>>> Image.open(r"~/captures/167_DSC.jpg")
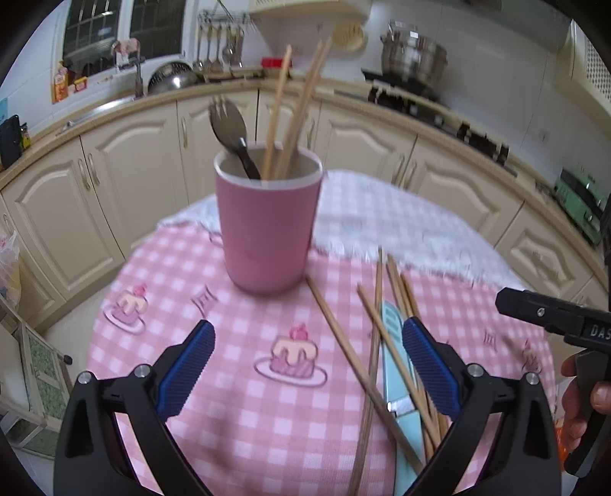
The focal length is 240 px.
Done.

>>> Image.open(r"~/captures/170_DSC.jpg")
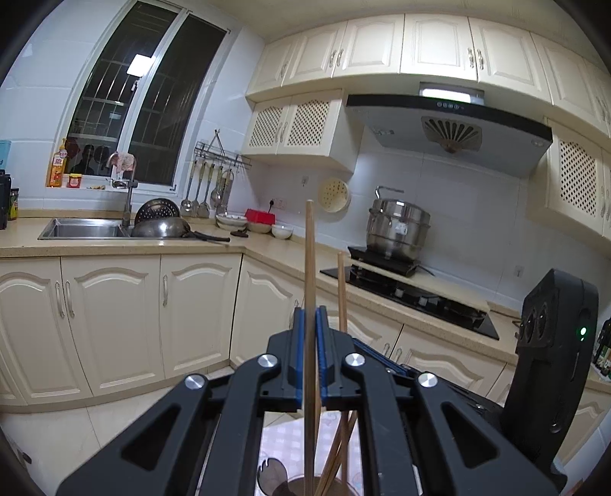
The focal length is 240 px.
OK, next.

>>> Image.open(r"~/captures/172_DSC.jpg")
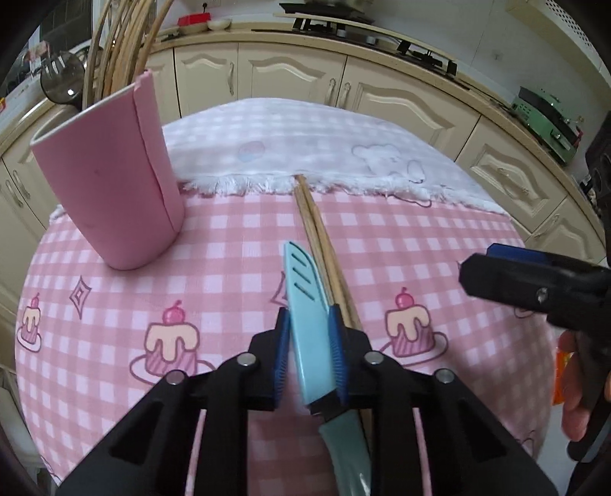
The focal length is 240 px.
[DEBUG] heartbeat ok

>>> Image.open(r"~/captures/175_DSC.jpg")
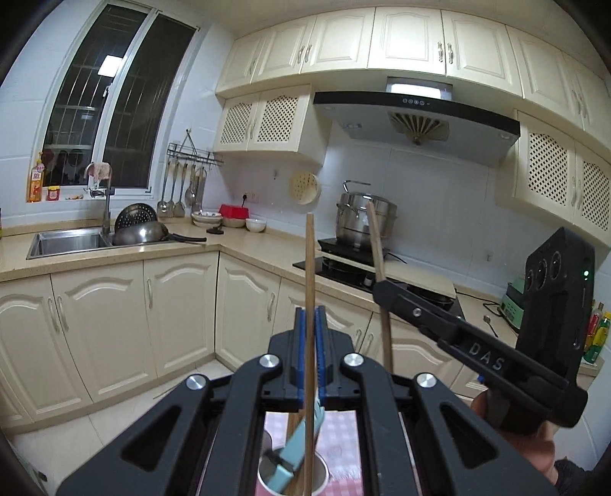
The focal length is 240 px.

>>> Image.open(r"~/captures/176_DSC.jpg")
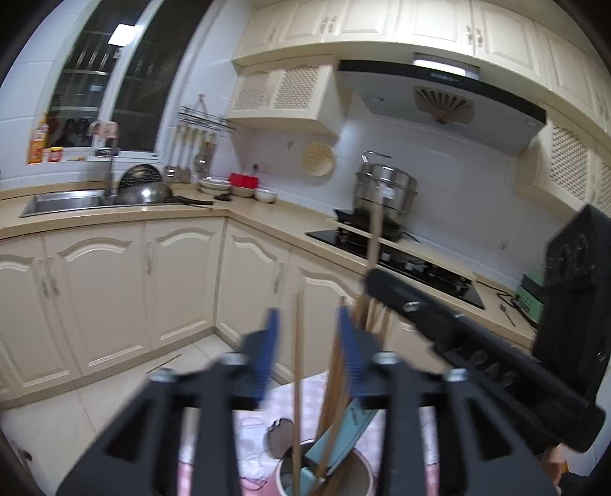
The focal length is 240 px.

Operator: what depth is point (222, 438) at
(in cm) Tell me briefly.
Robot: Maybe 4.6 cm.
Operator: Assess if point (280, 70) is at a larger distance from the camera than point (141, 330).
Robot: yes
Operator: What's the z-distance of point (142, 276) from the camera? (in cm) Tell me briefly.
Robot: Point (142, 276) sits about 77.9 cm away.
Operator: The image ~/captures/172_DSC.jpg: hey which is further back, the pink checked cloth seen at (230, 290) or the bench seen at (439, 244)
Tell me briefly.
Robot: The bench, it's more distant.
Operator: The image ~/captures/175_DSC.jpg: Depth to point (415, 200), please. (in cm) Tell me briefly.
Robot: It's about 120.1 cm away.
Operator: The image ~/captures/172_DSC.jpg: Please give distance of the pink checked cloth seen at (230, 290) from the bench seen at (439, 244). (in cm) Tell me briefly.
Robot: Straight line: 16.6 cm.
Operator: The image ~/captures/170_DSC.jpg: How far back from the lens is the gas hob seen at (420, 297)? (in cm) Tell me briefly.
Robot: 76.9 cm, roughly.
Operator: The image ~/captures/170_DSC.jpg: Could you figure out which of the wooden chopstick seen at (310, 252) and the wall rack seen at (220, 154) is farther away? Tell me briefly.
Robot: The wall rack is more distant.
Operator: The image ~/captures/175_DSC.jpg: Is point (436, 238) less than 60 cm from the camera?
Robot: no
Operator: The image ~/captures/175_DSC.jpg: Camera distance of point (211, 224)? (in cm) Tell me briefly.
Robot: The camera is 147.0 cm from point (211, 224).
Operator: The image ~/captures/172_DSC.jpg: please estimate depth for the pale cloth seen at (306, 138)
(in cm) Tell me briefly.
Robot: 22.8 cm from the camera.
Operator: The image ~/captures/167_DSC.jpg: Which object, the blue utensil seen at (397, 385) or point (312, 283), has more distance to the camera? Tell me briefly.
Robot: Point (312, 283) is farther.
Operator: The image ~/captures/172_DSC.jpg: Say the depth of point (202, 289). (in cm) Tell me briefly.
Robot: Roughly 13.0 cm from the viewpoint.
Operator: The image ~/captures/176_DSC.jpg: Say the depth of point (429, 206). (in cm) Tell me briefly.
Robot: The camera is 113.5 cm from point (429, 206).
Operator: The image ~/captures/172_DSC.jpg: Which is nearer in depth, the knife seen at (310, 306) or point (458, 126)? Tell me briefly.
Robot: That would be the knife seen at (310, 306).
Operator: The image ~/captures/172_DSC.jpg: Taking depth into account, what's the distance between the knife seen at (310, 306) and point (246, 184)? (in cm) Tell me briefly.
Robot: Looks like 11.0 cm.
